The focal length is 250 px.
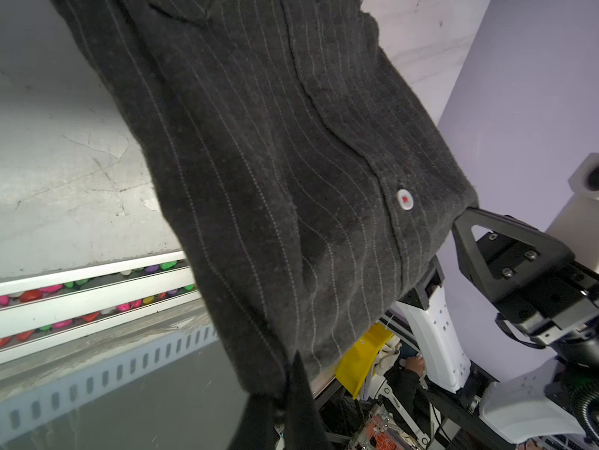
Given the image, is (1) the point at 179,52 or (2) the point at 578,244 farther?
(2) the point at 578,244

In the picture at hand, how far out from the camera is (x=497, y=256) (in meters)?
0.245

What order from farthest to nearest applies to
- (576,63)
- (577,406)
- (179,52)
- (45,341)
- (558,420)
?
1. (576,63)
2. (558,420)
3. (577,406)
4. (45,341)
5. (179,52)

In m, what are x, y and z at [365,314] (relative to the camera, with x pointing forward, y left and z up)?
(0.149, -0.038, -0.048)

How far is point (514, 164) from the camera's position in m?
0.580

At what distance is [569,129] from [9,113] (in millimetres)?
788

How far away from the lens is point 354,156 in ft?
0.524

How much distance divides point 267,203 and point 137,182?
5.12 inches

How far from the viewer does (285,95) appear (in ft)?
0.527

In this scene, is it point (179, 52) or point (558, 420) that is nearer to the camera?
point (179, 52)

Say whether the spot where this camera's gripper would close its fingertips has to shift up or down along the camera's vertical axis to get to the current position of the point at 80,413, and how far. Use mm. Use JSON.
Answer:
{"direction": "down", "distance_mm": 102}

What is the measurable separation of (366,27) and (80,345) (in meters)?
0.338

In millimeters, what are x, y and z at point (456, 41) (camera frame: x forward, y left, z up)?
(490, -291, 319)

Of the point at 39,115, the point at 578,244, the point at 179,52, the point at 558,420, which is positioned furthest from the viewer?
the point at 558,420

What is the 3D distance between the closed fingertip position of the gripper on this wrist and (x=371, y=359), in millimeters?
770

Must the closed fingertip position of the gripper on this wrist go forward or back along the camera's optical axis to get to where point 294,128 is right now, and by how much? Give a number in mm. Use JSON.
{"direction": "forward", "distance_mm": 61}

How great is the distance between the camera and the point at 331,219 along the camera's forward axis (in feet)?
0.420

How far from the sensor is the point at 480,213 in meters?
0.229

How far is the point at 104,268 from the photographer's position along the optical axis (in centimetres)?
17.4

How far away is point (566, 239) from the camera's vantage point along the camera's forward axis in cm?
23.7

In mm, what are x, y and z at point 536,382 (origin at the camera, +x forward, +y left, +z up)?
(337, -292, -182)

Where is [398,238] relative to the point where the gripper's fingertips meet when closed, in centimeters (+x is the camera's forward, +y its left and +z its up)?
(6.7, -6.9, 4.2)

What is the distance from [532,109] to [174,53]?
2.319 ft

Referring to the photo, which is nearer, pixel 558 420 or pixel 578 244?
pixel 578 244

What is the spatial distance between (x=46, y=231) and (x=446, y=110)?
2.405ft

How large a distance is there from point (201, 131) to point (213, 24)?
0.084 metres

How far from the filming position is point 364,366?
0.778 m
